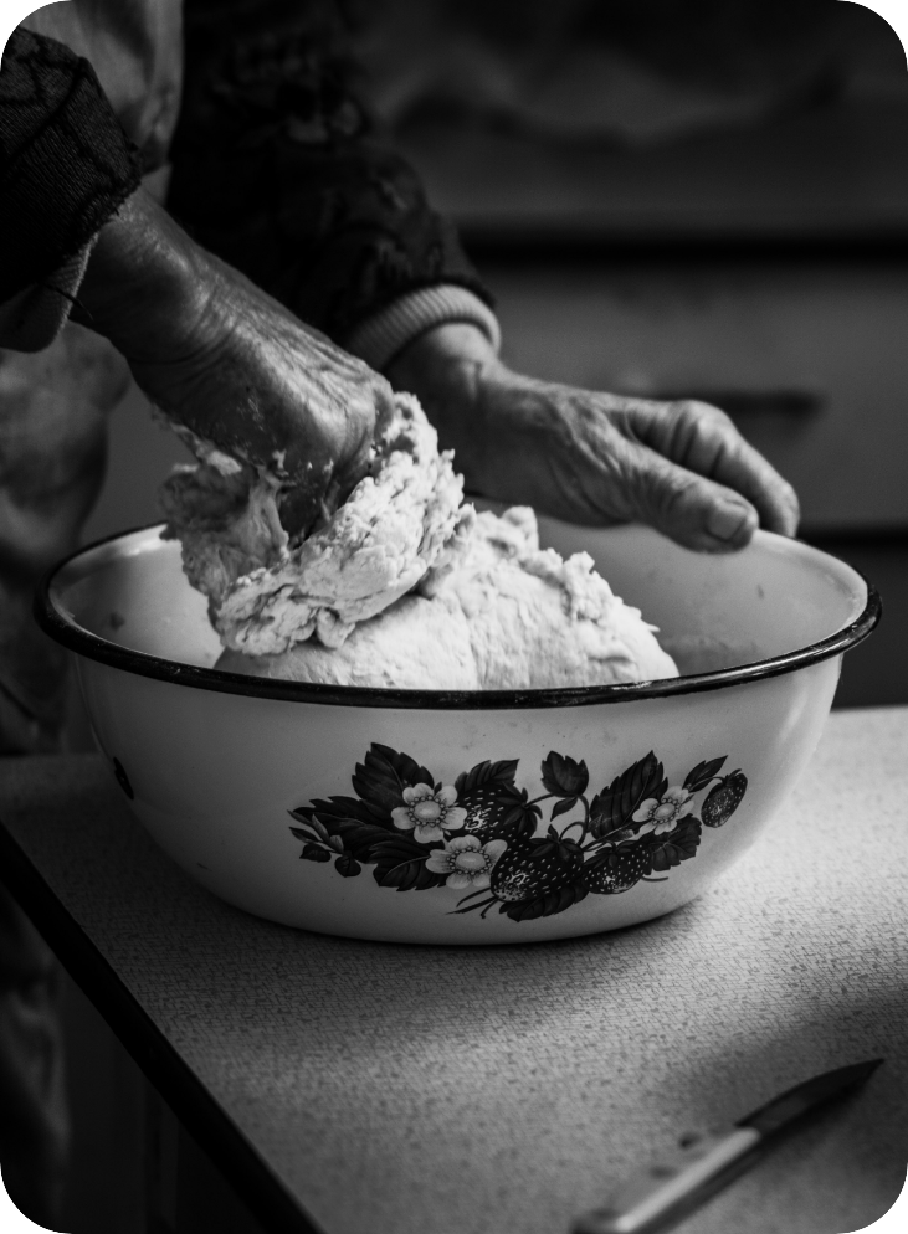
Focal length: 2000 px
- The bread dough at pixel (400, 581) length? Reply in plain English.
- 20.8 cm end to end.
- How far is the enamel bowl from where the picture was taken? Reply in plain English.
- It's 69.8 cm away.
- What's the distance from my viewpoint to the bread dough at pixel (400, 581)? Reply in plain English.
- About 78.5 cm.
